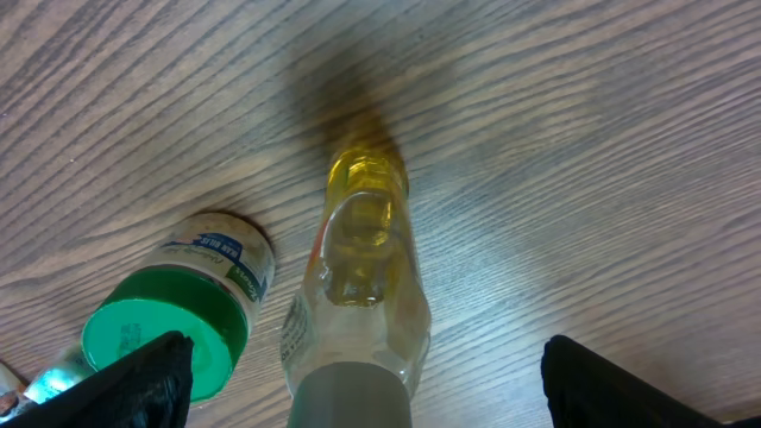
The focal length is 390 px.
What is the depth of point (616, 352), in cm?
28.2
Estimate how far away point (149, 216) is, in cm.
23.5
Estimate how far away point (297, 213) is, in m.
0.234
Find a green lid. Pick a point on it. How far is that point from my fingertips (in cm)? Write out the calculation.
Where the fingertips would meet: pixel (376, 353), depth ≈ 9.5 cm
Green lid: pixel (168, 299), depth ≈ 16.0 cm
Ahead = object depth − fingertip depth = 16.0 − 9.5 = 6.5 cm
Right of the fingertips ≈ -8.7 cm
Down from the fingertips ≈ 0.2 cm
Distance = √(ahead² + right² + down²) = √(6.5² + (-8.7)² + 0.2²) = 10.9 cm
